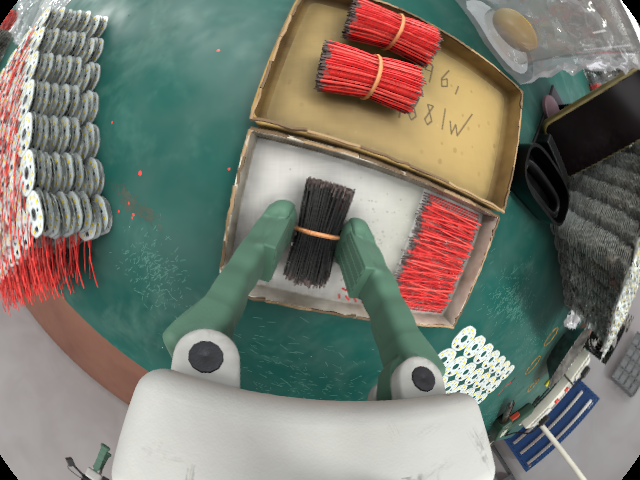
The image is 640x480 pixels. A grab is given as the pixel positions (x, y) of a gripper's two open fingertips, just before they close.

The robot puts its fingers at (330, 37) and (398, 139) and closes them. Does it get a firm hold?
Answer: Yes

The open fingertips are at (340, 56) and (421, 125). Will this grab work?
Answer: No

